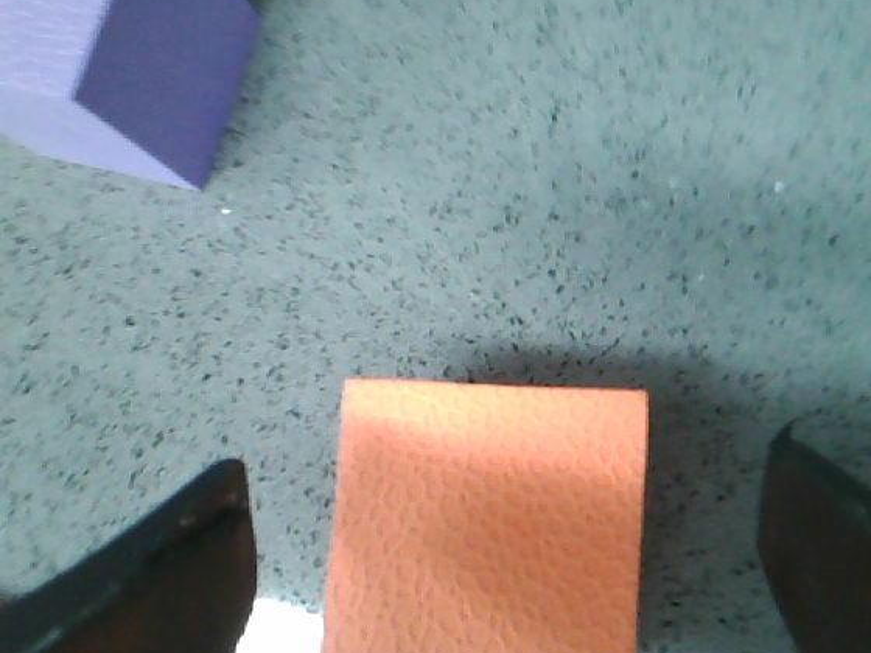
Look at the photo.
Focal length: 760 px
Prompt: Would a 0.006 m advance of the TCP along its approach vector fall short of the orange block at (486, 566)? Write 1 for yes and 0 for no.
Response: 1

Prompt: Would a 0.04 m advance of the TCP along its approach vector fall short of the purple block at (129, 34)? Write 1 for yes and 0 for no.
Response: 1

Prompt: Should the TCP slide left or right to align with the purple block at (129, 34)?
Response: Left.

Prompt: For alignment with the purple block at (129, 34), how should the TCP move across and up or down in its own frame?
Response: Left 0.091 m, up 0.064 m.

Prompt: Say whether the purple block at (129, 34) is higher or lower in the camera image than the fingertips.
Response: Higher.

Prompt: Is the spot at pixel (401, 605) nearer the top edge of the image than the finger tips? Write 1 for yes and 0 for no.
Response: 0.

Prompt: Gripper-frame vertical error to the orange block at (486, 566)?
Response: Down 0.025 m.

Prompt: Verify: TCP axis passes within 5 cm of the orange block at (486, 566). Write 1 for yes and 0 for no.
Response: 1

